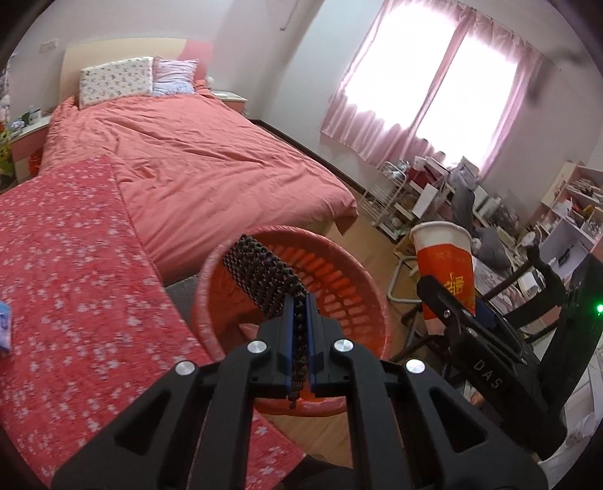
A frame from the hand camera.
Say the depth of pixel (322, 80). Measure in millimetres. No need to be exact. -> Close to 2136 mm.
How far is pixel (126, 266) from where the picture was taken? Measure in millimetres. No need to be exact. -> Roughly 207 mm from the viewpoint.
Pixel (461, 330) is less than 200 mm from camera, true? True or false? -> true
Tell me the distance between pixel (322, 80) and pixel (156, 221). Measure in millimetres. No need to be exact. -> Close to 2502 mm.
Distance of pixel (320, 96) from camera < 1000 mm? True or false? -> false
Pixel (317, 146) or pixel (156, 221): which one is nearer the camera? -> Pretty sure it's pixel (156, 221).
I need the actual distance from pixel (317, 146) to pixel (320, 96), not the on-screen one. Measure in millimetres. No need to be exact. -> Looks like 611 mm.
Calculate the distance from pixel (461, 330) to pixel (411, 414). Measure in millimetres. No need to be exact. -> My estimate is 69 mm.
